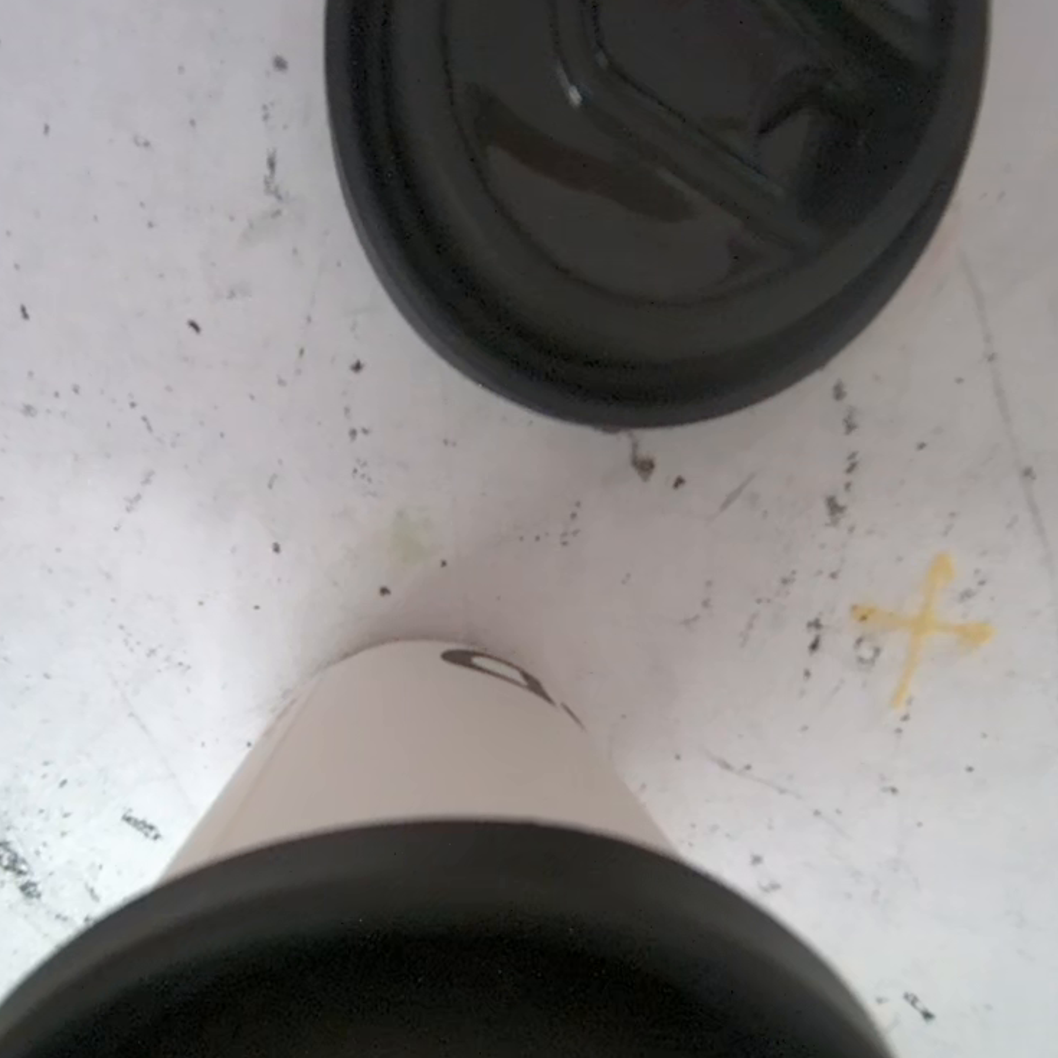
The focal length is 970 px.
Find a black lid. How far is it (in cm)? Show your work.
Position in the image: (657, 7)
Opposite edges: (330, 92), (980, 92)
Apparent size = 980 - 330 = 650 px
True size ≈ 8.0 cm
Distance = focal length × true size / apparent size = 970 × 8.0 / 650 = 11.9 cm
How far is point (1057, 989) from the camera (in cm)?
19.6
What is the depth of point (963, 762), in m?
0.183
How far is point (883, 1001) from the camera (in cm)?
19.7
